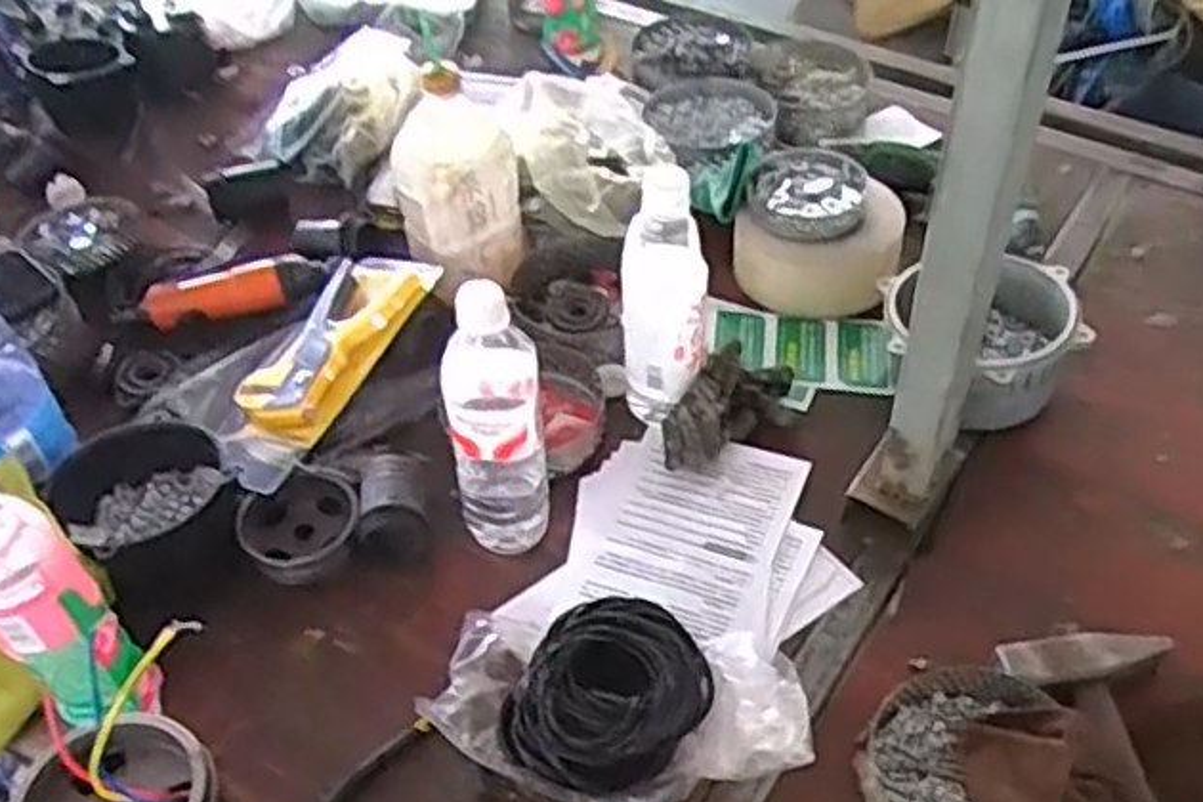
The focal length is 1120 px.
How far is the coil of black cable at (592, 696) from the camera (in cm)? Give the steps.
Edge pixels: (662, 606), (556, 785)
Physical size ≈ 13.5 cm
Apparent size = sqrt((662 - 556)^2 + (785 - 606)^2) = 208 px
Distance from the camera = focal length * physical size / apparent size = 1120 * 13.5 / 208 = 72.7 cm
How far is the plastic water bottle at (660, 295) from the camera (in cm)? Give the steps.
Edge pixels: (660, 162), (660, 429)
Physical size ≈ 20.3 cm
Apparent size = 429 - 162 = 267 px
Distance from the camera = focal length * physical size / apparent size = 1120 * 20.3 / 267 = 85.2 cm
